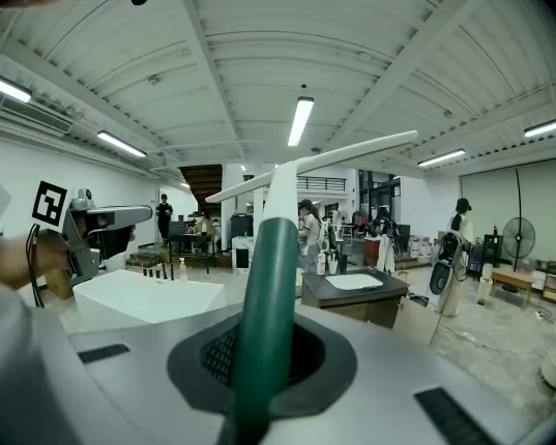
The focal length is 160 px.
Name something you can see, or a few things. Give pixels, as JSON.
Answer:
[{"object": "dark green handle", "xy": [265, 295]}]

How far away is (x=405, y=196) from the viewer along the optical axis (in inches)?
176.03

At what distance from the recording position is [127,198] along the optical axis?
3242 mm

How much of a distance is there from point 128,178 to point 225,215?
307.6 cm

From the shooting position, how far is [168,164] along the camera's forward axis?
3.528 metres

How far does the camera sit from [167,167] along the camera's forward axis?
3446 mm

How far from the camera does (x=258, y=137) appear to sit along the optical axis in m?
2.950

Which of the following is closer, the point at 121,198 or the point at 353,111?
the point at 353,111

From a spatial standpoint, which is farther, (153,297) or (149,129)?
(149,129)

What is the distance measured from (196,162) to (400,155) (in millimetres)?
5006

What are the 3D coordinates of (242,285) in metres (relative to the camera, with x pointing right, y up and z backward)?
(-0.656, -1.191, -2.789)

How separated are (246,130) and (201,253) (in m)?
2.968

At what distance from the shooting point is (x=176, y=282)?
1418mm

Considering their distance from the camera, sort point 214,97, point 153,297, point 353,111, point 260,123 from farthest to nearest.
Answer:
1. point 260,123
2. point 353,111
3. point 214,97
4. point 153,297

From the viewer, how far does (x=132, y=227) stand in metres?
0.209

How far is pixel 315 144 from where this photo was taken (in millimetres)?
3244

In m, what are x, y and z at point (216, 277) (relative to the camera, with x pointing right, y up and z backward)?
(-1.271, -1.170, -3.026)

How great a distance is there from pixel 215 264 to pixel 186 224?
1315 millimetres
